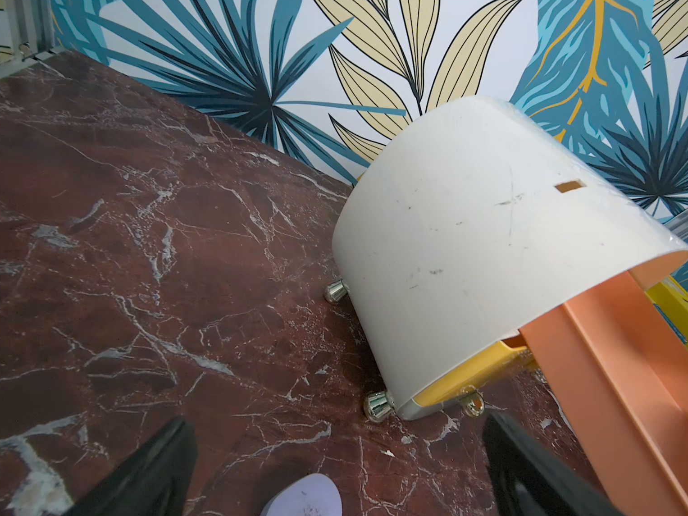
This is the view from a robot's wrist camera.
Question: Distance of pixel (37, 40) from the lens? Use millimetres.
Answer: It's roughly 407 mm from the lens.

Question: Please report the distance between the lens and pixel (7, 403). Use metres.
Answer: About 0.184 m from the camera.

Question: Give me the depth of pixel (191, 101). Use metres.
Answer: It's roughly 0.484 m from the lens.

